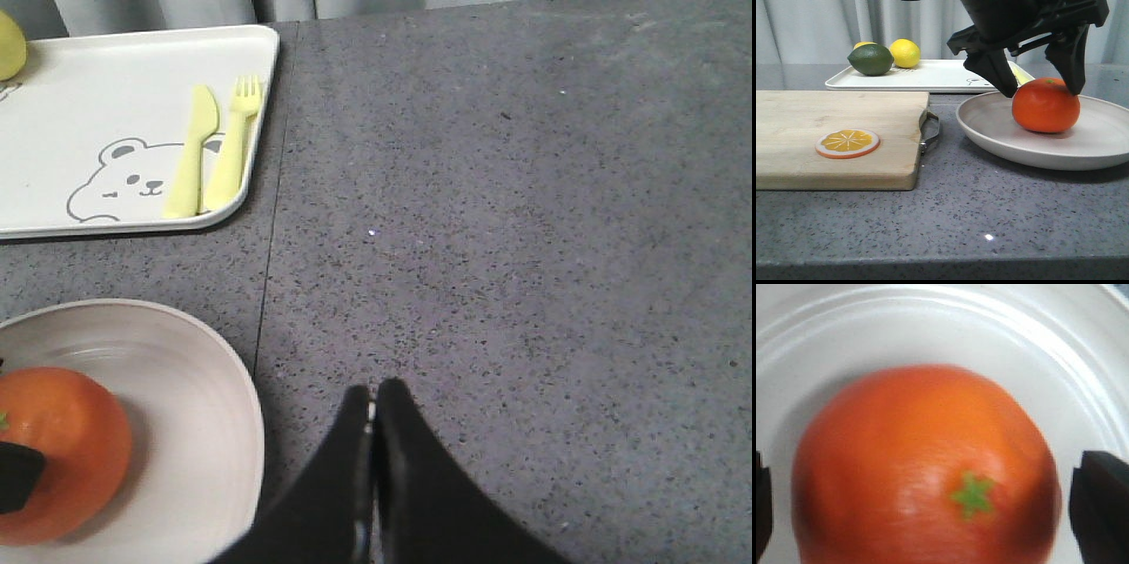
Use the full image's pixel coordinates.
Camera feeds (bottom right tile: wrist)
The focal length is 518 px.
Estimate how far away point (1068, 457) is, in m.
0.188
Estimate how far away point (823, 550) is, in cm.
11.6
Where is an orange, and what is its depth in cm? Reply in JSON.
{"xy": [924, 499], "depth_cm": 11.1}
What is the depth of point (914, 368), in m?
0.134
